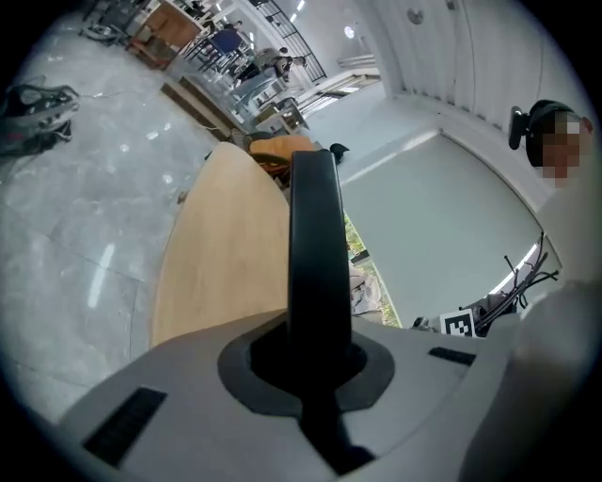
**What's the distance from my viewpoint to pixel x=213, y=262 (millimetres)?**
I'd estimate 243 mm.

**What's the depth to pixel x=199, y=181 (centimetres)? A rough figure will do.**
Approximately 30 cm.

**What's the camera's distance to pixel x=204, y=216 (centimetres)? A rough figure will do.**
I'd estimate 27 cm.

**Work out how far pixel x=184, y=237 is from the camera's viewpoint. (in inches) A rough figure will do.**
Maybe 8 in.

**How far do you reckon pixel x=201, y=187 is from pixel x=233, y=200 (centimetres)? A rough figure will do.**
11 cm

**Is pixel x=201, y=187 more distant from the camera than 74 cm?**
no

